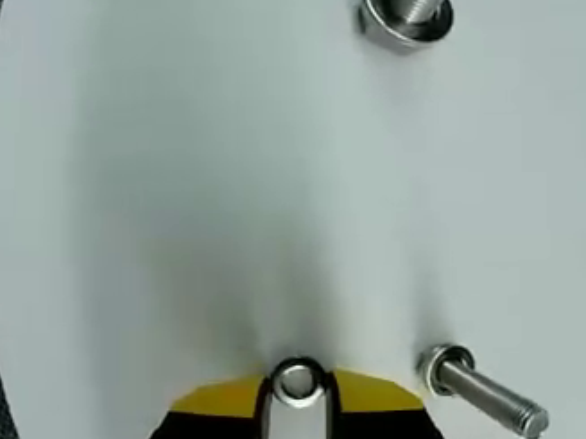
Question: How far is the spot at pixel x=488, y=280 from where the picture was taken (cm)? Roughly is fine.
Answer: 14 centimetres

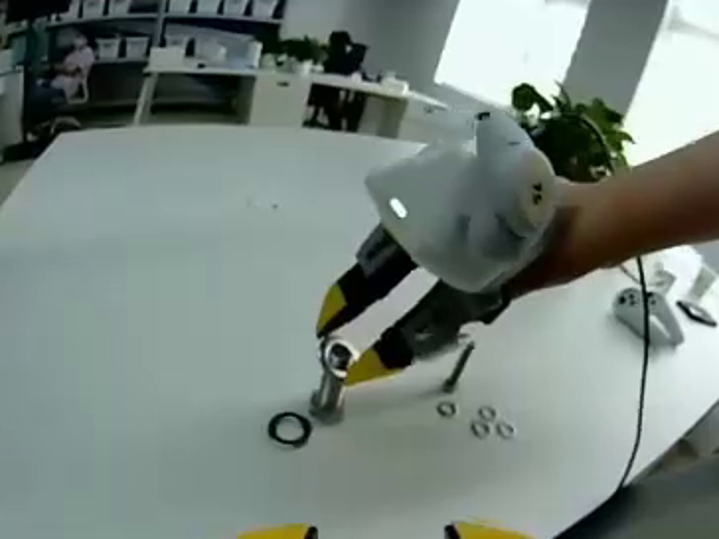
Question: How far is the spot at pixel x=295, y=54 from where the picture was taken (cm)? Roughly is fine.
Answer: 336 centimetres

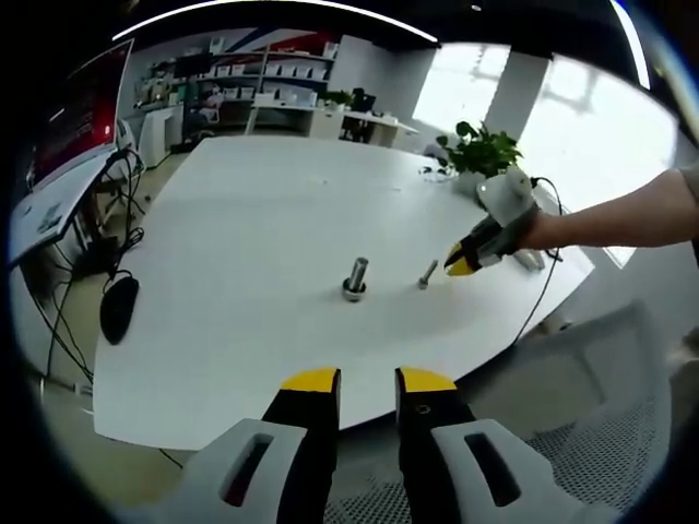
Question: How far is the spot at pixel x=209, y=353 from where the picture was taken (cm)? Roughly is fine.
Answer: 23 centimetres

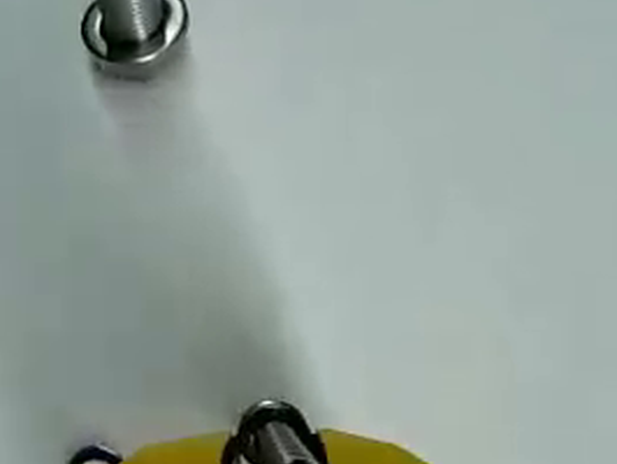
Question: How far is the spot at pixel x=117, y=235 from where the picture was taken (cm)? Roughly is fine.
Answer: 14 centimetres

